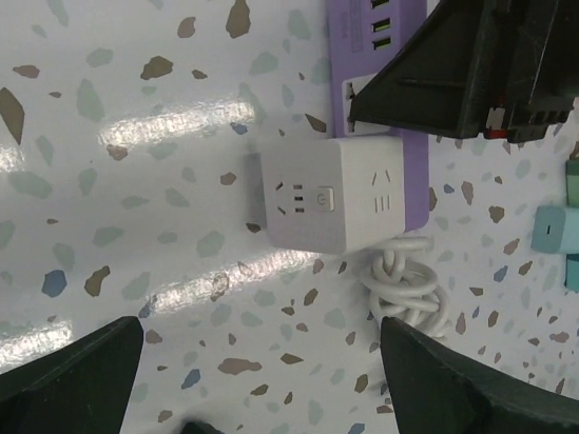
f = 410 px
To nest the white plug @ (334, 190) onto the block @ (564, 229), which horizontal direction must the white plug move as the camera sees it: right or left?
Right

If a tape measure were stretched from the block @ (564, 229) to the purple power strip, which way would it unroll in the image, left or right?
Left

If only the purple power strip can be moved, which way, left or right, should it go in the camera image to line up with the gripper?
Left

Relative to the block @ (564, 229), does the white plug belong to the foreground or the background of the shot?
The foreground

